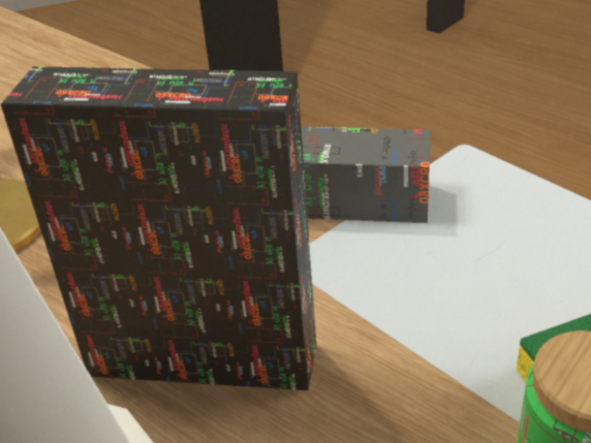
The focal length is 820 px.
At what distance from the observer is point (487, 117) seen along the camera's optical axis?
2.611 metres

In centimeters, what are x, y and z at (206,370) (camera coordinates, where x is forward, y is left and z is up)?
(68.3, 7.3, -12.2)

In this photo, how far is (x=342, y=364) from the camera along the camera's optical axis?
2.301 feet

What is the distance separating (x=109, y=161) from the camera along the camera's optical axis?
0.561 meters

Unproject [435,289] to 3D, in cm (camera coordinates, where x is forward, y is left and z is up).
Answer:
(76.3, -13.1, -6.4)

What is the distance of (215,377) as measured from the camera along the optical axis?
0.687 m

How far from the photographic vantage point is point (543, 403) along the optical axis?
1.618 feet

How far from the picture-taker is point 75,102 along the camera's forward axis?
539 mm

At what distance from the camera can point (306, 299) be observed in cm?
64.6

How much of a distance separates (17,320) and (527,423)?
37.3 cm

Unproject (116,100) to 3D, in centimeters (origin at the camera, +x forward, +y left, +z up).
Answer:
(53.8, 11.6, 7.9)

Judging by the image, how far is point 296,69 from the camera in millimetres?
2940

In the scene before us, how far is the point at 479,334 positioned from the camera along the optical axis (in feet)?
2.349
